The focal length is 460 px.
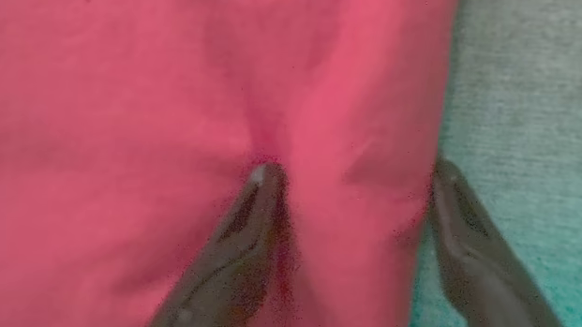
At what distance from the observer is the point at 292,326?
0.098 meters

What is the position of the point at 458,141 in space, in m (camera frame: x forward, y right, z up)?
(0.095, 0.036, 0.005)

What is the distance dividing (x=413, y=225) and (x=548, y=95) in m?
0.039

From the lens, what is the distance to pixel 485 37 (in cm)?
9.7

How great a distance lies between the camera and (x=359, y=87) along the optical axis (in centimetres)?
8.9

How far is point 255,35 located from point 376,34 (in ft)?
0.094

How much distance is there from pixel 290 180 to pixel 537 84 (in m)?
0.056

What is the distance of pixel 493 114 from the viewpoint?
0.306ft

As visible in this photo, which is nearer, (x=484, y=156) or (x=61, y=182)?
(x=484, y=156)

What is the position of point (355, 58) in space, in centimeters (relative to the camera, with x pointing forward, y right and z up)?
(9.1, 1.3, 2.1)

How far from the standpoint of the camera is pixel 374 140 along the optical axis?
0.089m

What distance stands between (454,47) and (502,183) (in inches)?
1.28

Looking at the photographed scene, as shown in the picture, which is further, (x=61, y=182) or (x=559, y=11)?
(x=61, y=182)

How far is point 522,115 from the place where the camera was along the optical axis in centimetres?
9.1

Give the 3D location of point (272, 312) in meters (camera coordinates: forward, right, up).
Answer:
(0.099, -0.004, -0.031)

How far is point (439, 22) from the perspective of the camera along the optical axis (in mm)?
91

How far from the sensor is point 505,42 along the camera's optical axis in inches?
3.74

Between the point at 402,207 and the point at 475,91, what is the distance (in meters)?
0.031

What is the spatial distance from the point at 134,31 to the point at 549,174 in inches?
3.89

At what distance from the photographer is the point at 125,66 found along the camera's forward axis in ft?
0.372
